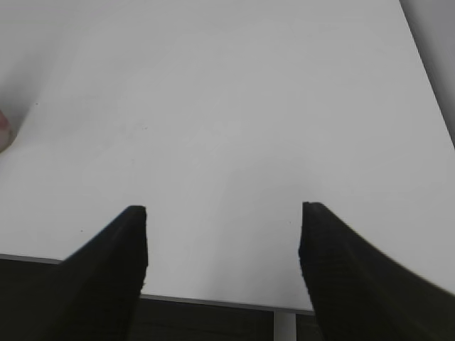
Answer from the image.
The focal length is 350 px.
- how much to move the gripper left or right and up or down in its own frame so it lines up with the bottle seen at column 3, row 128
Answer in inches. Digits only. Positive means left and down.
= (10.3, 2.7)
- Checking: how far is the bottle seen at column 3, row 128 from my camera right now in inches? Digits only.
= 16.7
